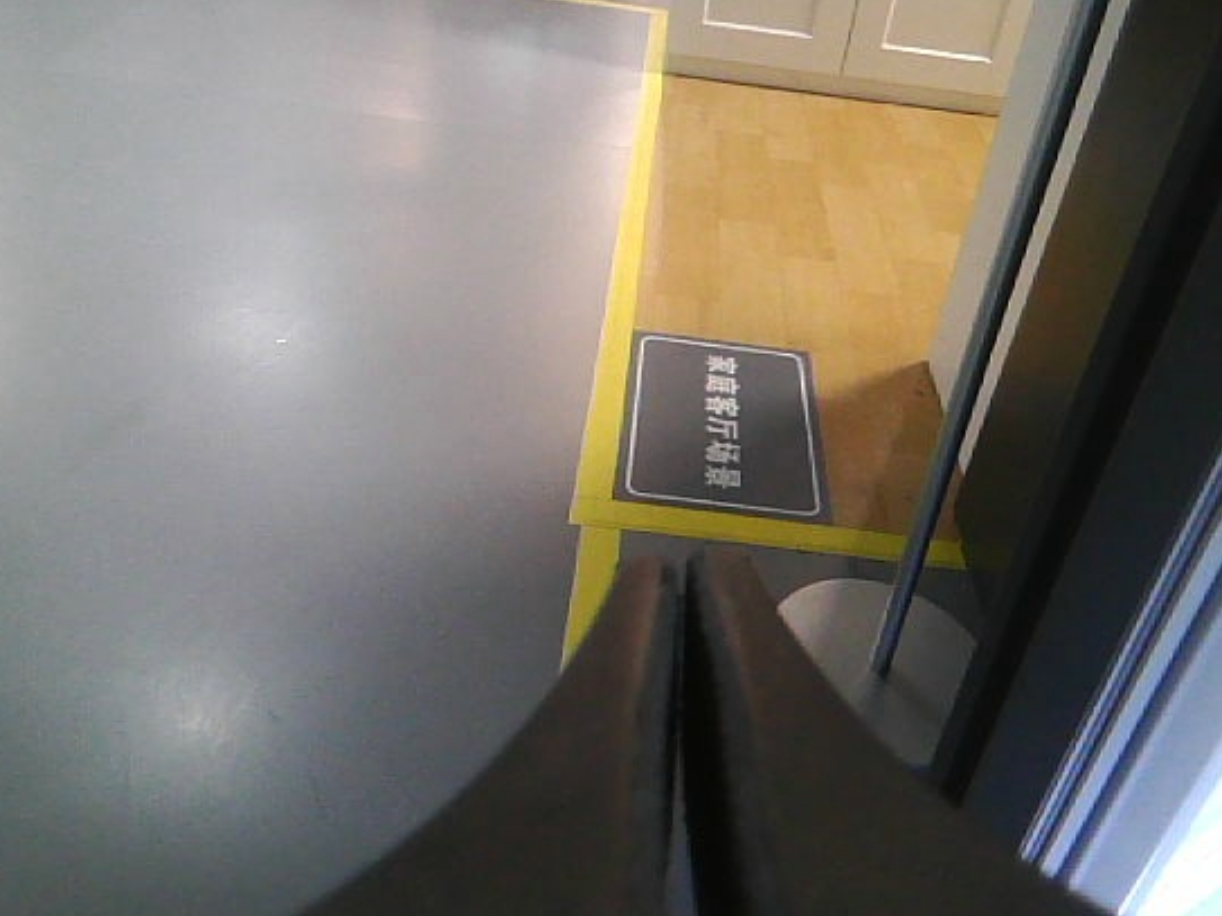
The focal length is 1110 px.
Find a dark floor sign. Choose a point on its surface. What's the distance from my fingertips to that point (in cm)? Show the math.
Where the fingertips would meet: pixel (681, 640), depth ≈ 12.0 cm
Dark floor sign: pixel (721, 424), depth ≈ 171.0 cm
Forward = object depth - fingertip depth = 171.0 - 12.0 = 159.0 cm
Right of the fingertips ≈ 6.5 cm
Down from the fingertips ≈ 6.4 cm
Total distance = sqrt(forward^2 + right^2 + down^2) = sqrt(159.0^2 + 6.5^2 + 6.4^2) = 159.3 cm
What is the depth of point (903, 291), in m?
2.149
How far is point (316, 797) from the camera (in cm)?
110.8
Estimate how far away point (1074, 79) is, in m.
0.860
